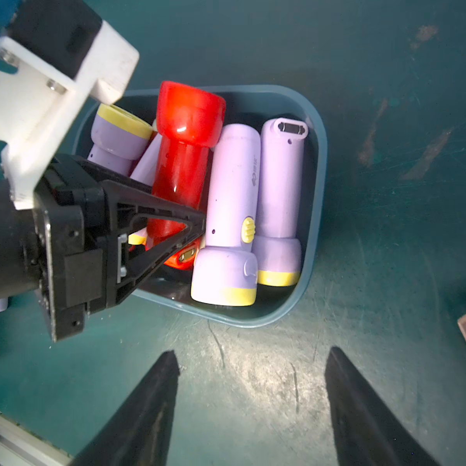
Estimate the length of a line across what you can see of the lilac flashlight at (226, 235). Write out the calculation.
Actual size ≈ 11.9 cm
Opposite edges: (222, 304), (234, 123)
Size in pixels = √((234 − 222)² + (304 − 123)²) = 181 px
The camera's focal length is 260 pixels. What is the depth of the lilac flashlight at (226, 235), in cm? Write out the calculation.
Distance from the camera = focal length × actual size / size in pixels = 260 × 11.9 / 181 = 17.1 cm
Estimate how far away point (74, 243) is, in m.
0.125
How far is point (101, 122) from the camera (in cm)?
22.2
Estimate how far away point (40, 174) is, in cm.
12.5
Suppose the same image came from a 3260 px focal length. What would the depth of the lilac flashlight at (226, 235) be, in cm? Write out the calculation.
Distance from the camera = focal length × actual size / size in pixels = 3260 × 11.9 / 181 = 214.3 cm
